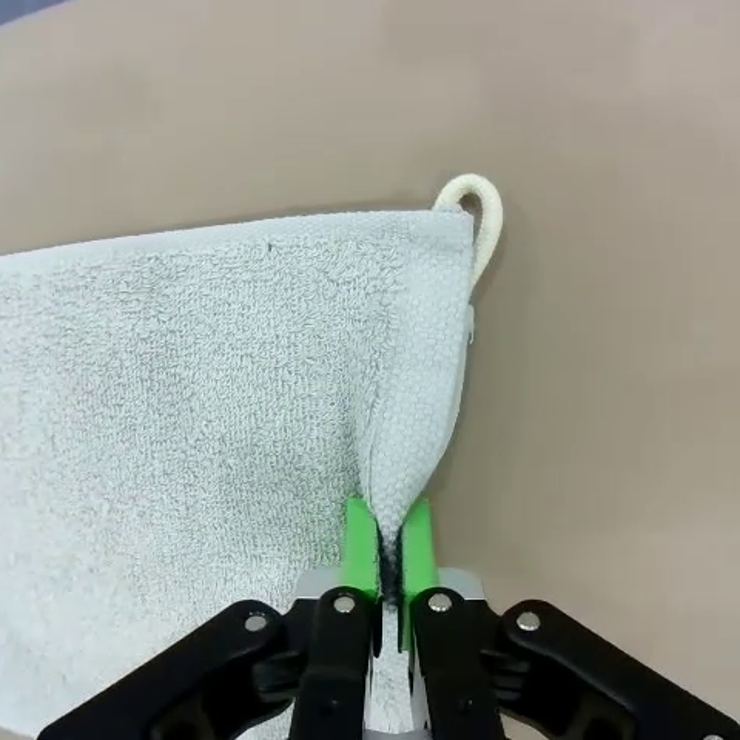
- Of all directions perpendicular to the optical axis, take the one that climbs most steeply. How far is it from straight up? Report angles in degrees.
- roughly 84 deg
